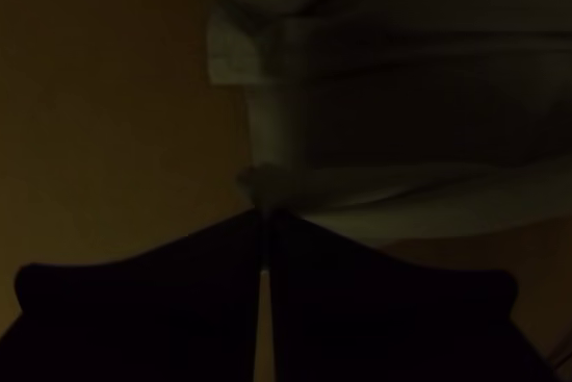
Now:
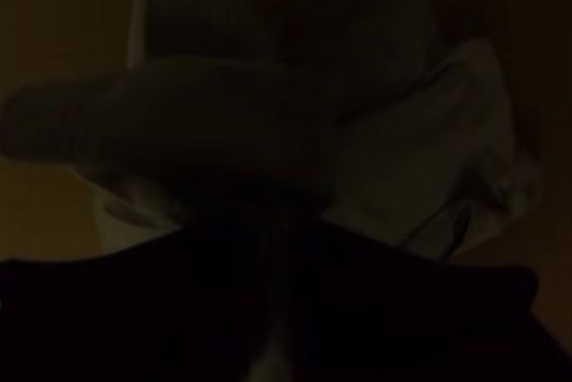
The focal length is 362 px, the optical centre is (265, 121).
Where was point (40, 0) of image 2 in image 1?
out of view
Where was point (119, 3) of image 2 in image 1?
out of view
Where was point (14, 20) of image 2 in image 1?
out of view
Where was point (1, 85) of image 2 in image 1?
out of view
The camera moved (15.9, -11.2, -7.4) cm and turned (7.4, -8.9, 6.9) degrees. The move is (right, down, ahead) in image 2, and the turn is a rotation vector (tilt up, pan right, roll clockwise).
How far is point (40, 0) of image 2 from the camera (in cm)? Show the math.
In image 1: out of view, so can't triangulate
Depth: about 28.4 cm
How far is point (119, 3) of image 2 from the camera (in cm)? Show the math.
In image 1: out of view, so can't triangulate
Depth: about 28.1 cm
